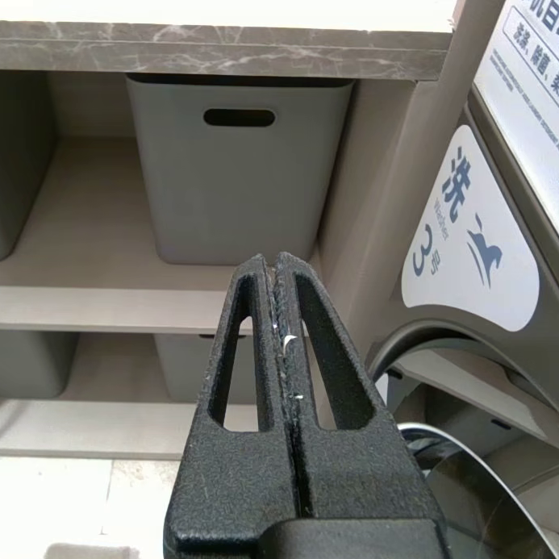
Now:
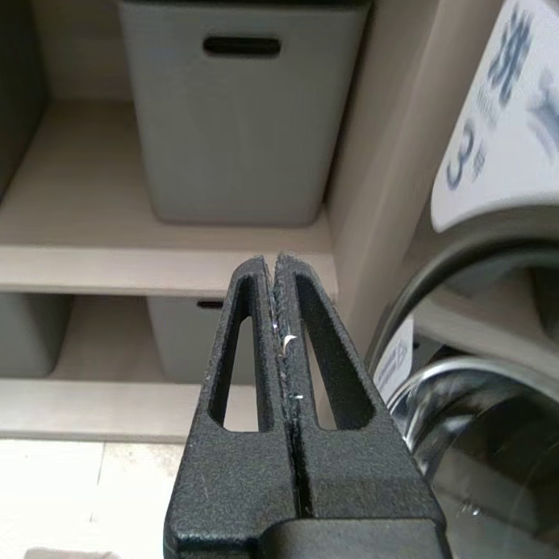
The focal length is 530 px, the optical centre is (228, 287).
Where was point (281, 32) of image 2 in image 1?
[274, 106]
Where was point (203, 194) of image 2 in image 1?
[205, 239]
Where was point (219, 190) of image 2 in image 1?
[219, 236]
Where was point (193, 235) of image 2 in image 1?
[195, 274]
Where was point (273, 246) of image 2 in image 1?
hidden
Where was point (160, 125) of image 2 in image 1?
[165, 182]
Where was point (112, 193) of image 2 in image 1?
[120, 234]
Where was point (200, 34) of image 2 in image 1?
[202, 106]
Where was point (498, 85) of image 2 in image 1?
[449, 202]
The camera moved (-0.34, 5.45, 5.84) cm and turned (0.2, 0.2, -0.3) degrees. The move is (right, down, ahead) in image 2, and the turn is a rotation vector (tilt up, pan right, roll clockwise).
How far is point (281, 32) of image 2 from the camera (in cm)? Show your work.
In image 1: (274, 106)
Lens distortion: small
With the camera's turn undone = (274, 106) rotated by (-0.2, -0.2, 0.3) degrees = (273, 108)
Shift in y = 108 − 32 = 76 px
Pixels from centre = 108 − 287 = -179 px
Depth = (focal length × move down − pixels from centre × move ahead) / shift = (530 × 5.45 − (-179) × 5.84) / 76 = (2888.5 − (-1045.36)) / 76 = 3933.86 / 76 = 51.8 cm
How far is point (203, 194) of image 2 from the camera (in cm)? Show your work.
In image 1: (205, 239)
Lens distortion: small
With the camera's turn undone = (205, 239) rotated by (-0.2, -0.2, 0.3) degrees = (203, 241)
Shift in y = 241 − 194 = 47 px
Pixels from centre = 241 − 287 = -46 px
Depth = (focal length × move down − pixels from centre × move ahead) / shift = (530 × 5.45 − (-46) × 5.84) / 47 = (2888.5 − (-268.64)) / 47 = 3157.14 / 47 = 67.2 cm
